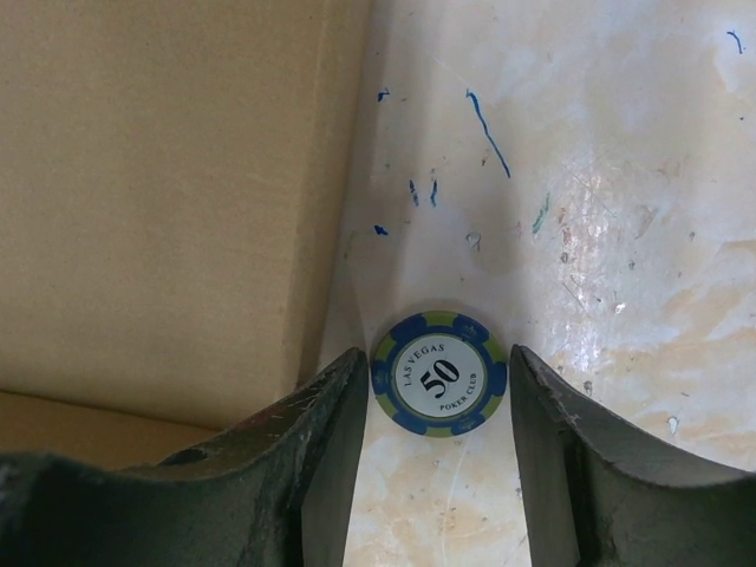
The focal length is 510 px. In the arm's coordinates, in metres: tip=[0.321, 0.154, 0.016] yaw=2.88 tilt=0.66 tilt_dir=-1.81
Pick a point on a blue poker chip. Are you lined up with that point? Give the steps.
Blue poker chip: at (440, 365)
Where the gripper would land if lowered straight down: (439, 357)
Offset right in the image ≈ 0.001 m
Offset up in the image ≈ -0.002 m
Image right, in the arm's axes = (cos(yaw), sin(yaw)) = (cos(2.88), sin(2.88)) = (-0.966, 0.259)
Image up, in the arm's axes = (-sin(yaw), cos(yaw)) = (-0.259, -0.966)
Move = offset right × image right + offset up × image up = 0.001 × (-0.966, 0.259) + (-0.002) × (-0.259, -0.966) = (0.000, 0.002) m
New position = tip + move = (0.321, 0.154) + (0.000, 0.002) = (0.321, 0.156) m
Distance to move = √(0.000² + 0.002²) = 0.002 m
Lined up (within 0.02 m)? 0.002 < 0.02, so yes
